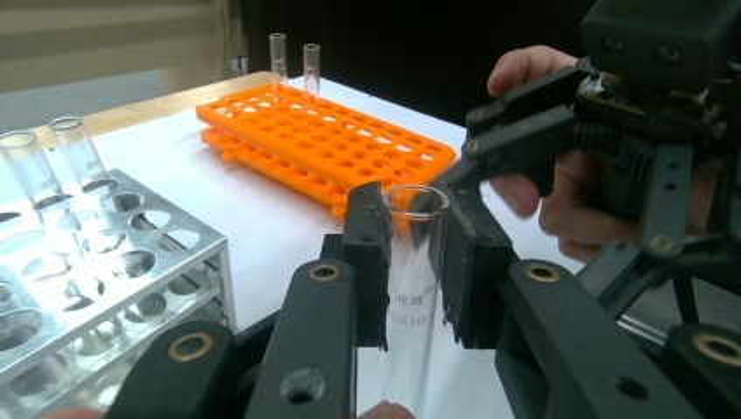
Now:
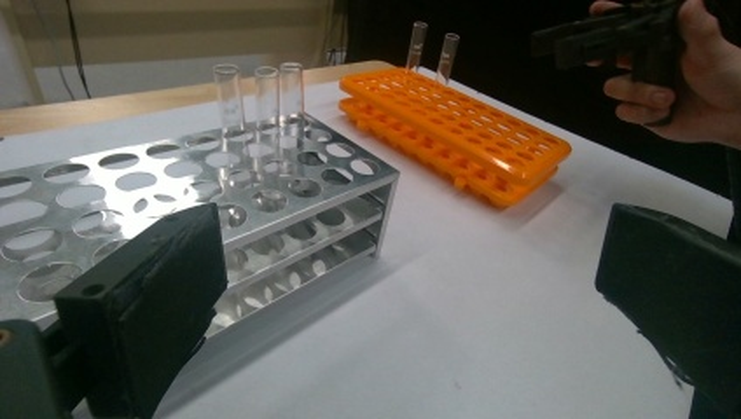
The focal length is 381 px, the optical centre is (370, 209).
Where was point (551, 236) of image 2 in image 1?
hidden
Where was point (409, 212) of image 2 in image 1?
[281, 257]
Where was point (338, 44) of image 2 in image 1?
[241, 50]
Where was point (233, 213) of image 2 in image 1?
out of view
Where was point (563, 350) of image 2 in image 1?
[451, 402]
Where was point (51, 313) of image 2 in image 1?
out of view
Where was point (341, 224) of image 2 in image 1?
[159, 314]
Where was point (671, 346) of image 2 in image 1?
on the gripper
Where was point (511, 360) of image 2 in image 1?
out of view
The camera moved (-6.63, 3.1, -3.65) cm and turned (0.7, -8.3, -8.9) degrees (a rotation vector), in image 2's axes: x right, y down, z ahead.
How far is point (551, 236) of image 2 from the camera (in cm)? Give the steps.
Same point in image 1: hidden, so can't triangulate
Depth ≈ 34.4 cm
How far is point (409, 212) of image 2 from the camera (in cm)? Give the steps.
Same point in image 1: (281, 257)
Lens distortion: small
Corrected for the turn = (281, 257) rotated by (-0.7, 8.3, 8.9) degrees = (331, 251)
Shift in x = 331 - 409 = -78 px
Pixels from centre = 331 - 370 = -39 px
Depth = (focal length × move right - pixels from centre × move ahead) / shift = (381 × (-6.63) - (-39) × (-3.65)) / (-78) = (-2526.03 - 142.35) / (-78) = -2668.38 / (-78) = 34.2 cm
